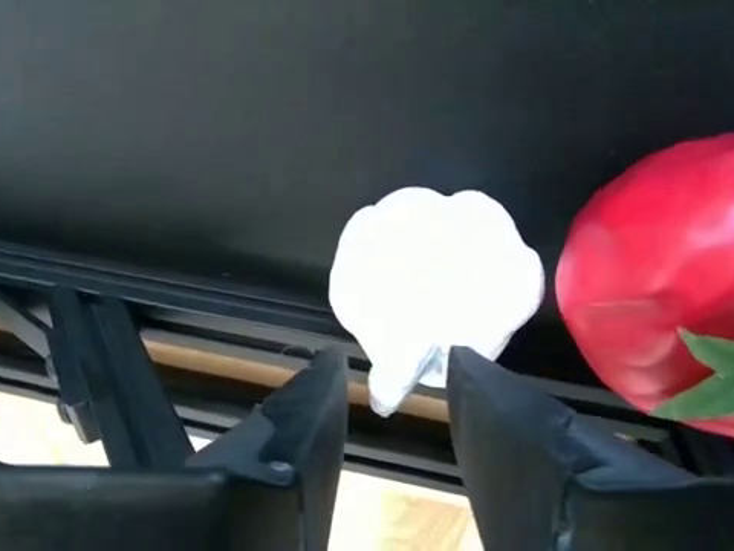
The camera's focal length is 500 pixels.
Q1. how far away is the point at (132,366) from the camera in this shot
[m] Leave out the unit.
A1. 0.144

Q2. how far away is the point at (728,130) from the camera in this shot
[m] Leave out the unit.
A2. 0.129

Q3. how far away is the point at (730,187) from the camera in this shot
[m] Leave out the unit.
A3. 0.095

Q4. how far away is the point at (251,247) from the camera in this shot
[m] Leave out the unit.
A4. 0.176

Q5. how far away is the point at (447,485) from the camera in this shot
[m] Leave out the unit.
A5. 0.205

